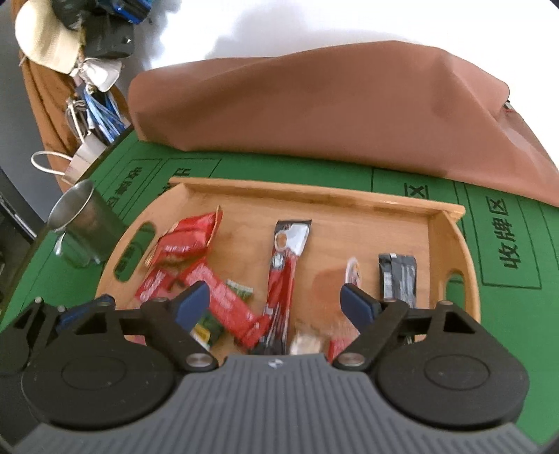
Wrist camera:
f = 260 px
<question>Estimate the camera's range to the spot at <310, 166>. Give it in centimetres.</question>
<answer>35 centimetres.</answer>
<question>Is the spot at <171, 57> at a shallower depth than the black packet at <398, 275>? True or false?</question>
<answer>false</answer>
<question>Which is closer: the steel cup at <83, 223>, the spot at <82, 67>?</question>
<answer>The steel cup at <83, 223>.</answer>
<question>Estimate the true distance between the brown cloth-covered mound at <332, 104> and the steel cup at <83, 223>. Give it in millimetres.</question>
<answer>Looks like 379 millimetres.</answer>
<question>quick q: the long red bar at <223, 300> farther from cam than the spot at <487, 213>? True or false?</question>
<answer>false</answer>
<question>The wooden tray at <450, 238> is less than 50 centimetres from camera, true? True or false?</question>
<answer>true</answer>
